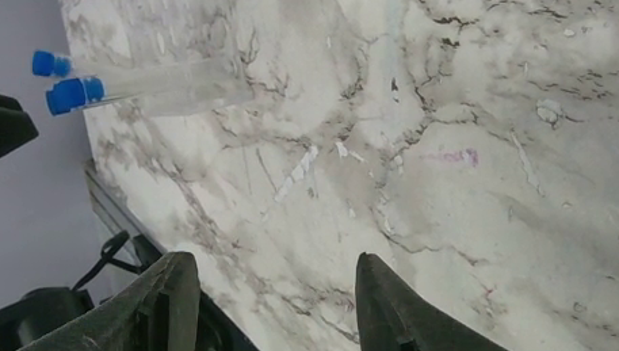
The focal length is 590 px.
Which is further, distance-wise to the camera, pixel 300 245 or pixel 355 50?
pixel 300 245

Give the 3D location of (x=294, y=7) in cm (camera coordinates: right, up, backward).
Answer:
(-0.6, 7.0, -24.6)

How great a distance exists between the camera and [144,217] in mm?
555

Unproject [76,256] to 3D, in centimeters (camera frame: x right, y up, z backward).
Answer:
(-30.7, -10.7, -76.1)

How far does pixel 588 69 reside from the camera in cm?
14.6

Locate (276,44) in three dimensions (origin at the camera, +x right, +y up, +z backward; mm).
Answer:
(-15, 59, -266)

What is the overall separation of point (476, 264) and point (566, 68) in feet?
0.24

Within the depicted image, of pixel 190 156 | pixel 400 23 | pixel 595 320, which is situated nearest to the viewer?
pixel 595 320

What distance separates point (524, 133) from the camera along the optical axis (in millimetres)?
167

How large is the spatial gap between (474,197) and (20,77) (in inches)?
23.95

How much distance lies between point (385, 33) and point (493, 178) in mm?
63

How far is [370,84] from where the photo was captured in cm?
21.9

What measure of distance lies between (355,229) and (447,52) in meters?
0.10

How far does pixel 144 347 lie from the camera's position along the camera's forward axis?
9.6 centimetres

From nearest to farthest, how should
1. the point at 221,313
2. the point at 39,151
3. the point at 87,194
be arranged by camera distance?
the point at 221,313, the point at 39,151, the point at 87,194

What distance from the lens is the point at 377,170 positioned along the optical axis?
0.23 m

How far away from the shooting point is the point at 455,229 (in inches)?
7.93

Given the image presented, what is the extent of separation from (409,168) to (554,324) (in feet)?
0.23

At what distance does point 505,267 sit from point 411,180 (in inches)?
1.81

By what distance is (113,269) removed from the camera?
58.6 cm

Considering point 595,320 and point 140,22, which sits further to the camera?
point 140,22

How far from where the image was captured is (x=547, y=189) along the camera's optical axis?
165mm

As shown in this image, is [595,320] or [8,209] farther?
[8,209]
